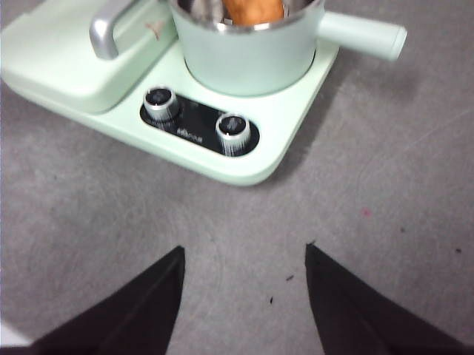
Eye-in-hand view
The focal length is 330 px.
In this photo, the way the lid must go, left or right, to reach the oval orange-brown potato is right.
The vertical direction in the image that takes the gripper away from the lid is down.
The vertical direction in the image that takes the gripper toward the oval orange-brown potato is up.
